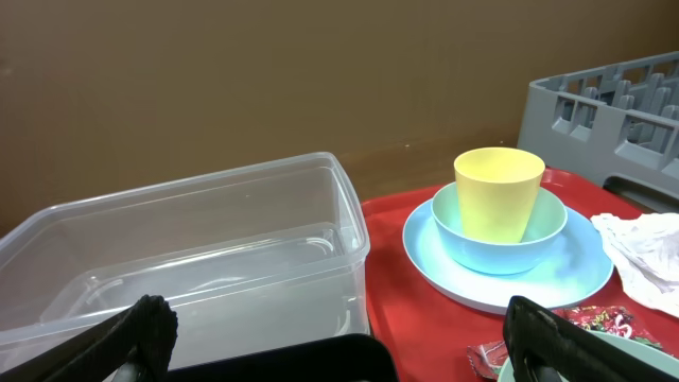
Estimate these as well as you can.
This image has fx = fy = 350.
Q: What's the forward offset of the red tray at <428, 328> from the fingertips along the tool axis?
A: I'd say 13 cm.
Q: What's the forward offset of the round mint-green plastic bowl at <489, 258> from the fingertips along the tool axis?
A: I'd say 18 cm.
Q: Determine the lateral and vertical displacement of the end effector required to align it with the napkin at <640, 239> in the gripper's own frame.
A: The alignment correction needed for the napkin at <640, 239> in the gripper's own frame is 26 cm to the right and 9 cm down.
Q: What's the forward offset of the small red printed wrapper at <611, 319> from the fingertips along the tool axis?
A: I'd say 12 cm.
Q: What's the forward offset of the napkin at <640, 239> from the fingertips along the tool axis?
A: I'd say 17 cm.
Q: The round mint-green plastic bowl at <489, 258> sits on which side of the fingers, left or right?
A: That's right.
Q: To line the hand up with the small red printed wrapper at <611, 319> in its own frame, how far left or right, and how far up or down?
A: The alignment correction needed for the small red printed wrapper at <611, 319> in gripper coordinates is 21 cm to the right and 13 cm down.
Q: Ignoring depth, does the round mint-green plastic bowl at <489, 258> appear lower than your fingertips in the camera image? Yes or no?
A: No.
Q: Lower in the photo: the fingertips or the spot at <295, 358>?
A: In the photo, the spot at <295, 358> appears lower than the fingertips.
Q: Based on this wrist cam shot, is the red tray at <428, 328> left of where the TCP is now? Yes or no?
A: no
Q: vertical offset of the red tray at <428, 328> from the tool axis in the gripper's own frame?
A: In gripper coordinates, the vertical correction needed to align with the red tray at <428, 328> is 15 cm down.
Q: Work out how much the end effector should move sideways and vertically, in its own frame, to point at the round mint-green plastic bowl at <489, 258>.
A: It's 13 cm to the right and 11 cm down in the gripper's frame.
